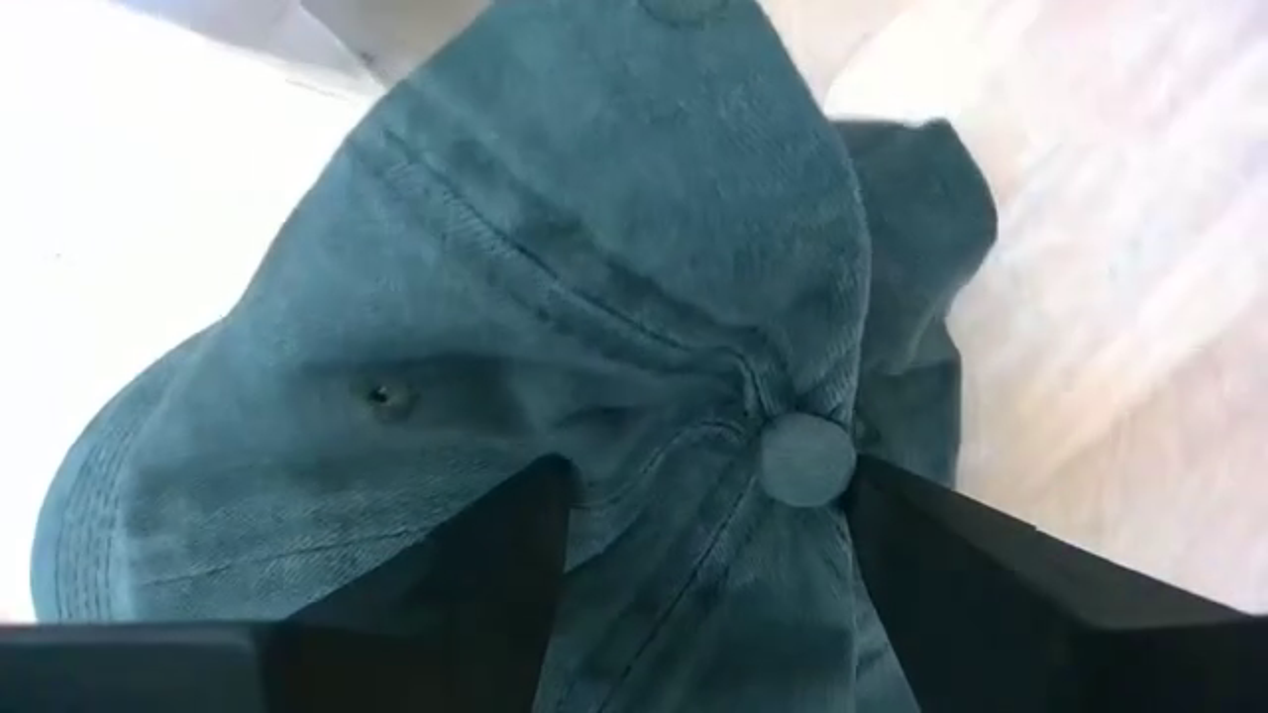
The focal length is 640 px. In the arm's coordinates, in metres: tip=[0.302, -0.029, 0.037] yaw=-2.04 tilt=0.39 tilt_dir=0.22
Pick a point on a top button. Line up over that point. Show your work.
Top button: at (807, 456)
Where the gripper would land: (698, 475)
Error right in the picture ≈ 0.019 m
Error up in the picture ≈ 0.005 m
Picture right, in the arm's axes = (cos(yaw), sin(yaw)) = (cos(-2.04), sin(-2.04)) = (-0.452, -0.892)
Picture up, in the arm's axes = (-sin(yaw), cos(yaw)) = (0.892, -0.452)
Move = error right × picture right + error up × picture up = 0.019 × (-0.452, -0.892) + 0.005 × (0.892, -0.452) = (-0.004, -0.019) m
Goal = tip + move = (0.302, -0.029) + (-0.004, -0.019) = (0.298, -0.048) m
Length of the move = √((-0.004)² + (-0.019)²) = 0.019 m
Lined up before the move (within 0.02 m)? 0.019 < 0.02, so yes
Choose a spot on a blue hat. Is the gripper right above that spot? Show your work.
Blue hat: at (609, 268)
Where the gripper would land: (698, 475)
Error right in the picture ≈ -0.012 m
Error up in the picture ≈ 0.035 m
Picture right, in the arm's axes = (cos(yaw), sin(yaw)) = (cos(-2.04), sin(-2.04)) = (-0.452, -0.892)
Picture up, in the arm's axes = (-sin(yaw), cos(yaw)) = (0.892, -0.452)
Move = error right × picture right + error up × picture up = -0.012 × (-0.452, -0.892) + 0.035 × (0.892, -0.452) = (0.037, -0.005) m
Goal = tip + move = (0.302, -0.029) + (0.037, -0.005) = (0.339, -0.034) m
Length of the move = √(0.037² + (-0.005)²) = 0.037 m
Lined up (within 0.02 m)? 0.037 ≥ 0.02, so no
